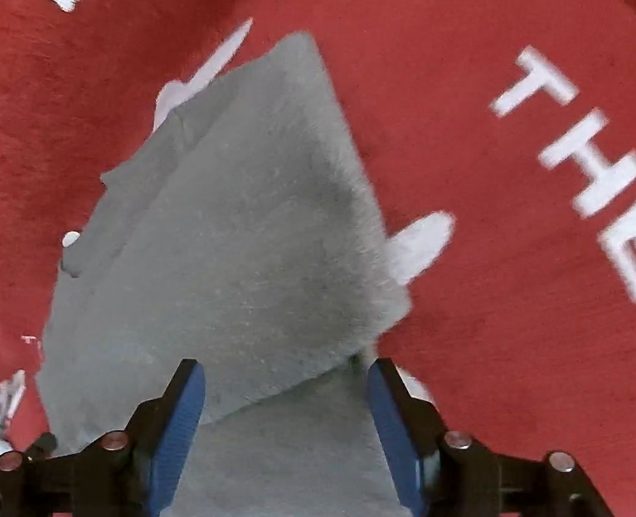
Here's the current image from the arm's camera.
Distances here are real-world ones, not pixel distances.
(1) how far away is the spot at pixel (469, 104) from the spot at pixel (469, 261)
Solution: 6.2 centimetres
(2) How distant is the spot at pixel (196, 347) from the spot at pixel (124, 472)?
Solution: 10.8 centimetres
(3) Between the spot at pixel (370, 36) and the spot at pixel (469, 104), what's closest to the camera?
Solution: The spot at pixel (469, 104)
